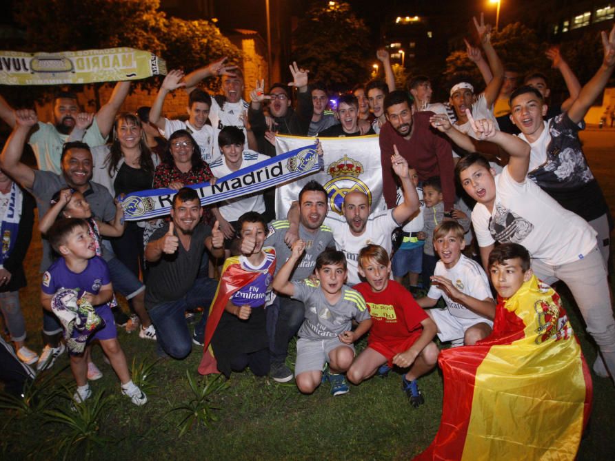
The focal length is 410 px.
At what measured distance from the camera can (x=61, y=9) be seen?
50.3 ft

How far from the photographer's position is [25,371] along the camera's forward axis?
3.77 metres

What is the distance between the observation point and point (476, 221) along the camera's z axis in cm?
380

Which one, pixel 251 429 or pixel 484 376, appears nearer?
pixel 484 376

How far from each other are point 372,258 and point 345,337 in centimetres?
81

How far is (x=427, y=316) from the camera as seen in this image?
3806 millimetres

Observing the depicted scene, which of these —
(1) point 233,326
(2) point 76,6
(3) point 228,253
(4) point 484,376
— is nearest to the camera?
(4) point 484,376

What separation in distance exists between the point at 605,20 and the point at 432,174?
58.5 m

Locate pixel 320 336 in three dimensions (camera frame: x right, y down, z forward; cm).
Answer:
(13, 106, 412)

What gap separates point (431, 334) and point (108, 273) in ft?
10.0

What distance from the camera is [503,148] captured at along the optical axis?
312 cm

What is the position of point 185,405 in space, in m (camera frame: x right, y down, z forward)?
(-1.12, 1.61, 3.78)

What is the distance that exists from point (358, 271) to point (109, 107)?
375cm

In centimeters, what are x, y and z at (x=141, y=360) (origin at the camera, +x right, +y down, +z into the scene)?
(-188, 147, 465)

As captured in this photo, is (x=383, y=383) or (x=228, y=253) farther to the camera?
(x=228, y=253)

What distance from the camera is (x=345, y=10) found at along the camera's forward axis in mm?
34623

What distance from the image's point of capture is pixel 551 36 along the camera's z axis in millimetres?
58895

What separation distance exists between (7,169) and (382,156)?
4.11 meters

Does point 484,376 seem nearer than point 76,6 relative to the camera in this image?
Yes

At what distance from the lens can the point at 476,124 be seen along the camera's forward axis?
3127 millimetres

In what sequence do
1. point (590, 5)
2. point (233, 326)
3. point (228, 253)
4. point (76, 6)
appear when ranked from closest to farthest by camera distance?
point (233, 326) → point (228, 253) → point (76, 6) → point (590, 5)

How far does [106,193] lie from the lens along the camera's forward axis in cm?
468

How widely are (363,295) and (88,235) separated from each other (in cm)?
260
